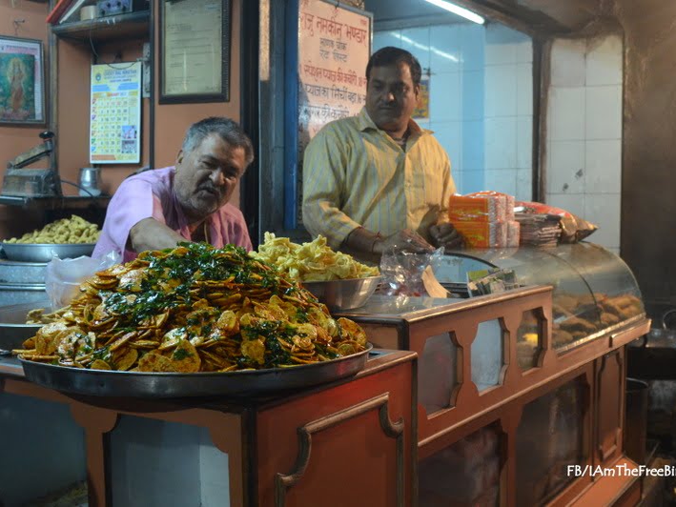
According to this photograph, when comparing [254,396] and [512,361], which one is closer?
[254,396]

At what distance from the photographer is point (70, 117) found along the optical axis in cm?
536

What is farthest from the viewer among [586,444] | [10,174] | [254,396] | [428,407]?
[10,174]

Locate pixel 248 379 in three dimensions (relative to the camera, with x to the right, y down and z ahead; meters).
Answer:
(-0.14, 0.20, 1.24)

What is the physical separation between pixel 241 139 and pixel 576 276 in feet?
5.38

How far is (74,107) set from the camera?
5.36m

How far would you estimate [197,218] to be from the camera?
8.83 ft

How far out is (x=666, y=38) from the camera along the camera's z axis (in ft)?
17.8

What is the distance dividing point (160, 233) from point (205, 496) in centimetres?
103

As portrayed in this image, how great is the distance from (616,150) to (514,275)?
340 cm

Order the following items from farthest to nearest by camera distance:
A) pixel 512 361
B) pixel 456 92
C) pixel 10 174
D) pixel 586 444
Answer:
1. pixel 456 92
2. pixel 10 174
3. pixel 586 444
4. pixel 512 361

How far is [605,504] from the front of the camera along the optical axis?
3063 mm

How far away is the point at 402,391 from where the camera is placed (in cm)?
170

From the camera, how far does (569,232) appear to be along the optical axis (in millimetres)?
3833

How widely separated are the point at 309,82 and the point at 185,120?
29.1 inches

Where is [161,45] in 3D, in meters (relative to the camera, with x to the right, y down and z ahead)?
(-0.95, -1.12, 4.14)

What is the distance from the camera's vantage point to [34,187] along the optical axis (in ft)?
15.9

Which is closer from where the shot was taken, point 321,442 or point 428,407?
point 321,442

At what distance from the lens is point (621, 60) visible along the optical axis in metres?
5.53

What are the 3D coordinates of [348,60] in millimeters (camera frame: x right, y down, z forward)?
(57, -1043, 4145)

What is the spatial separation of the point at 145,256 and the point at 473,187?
193 inches

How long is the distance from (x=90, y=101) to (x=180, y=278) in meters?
4.37

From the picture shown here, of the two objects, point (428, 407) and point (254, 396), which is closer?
point (254, 396)
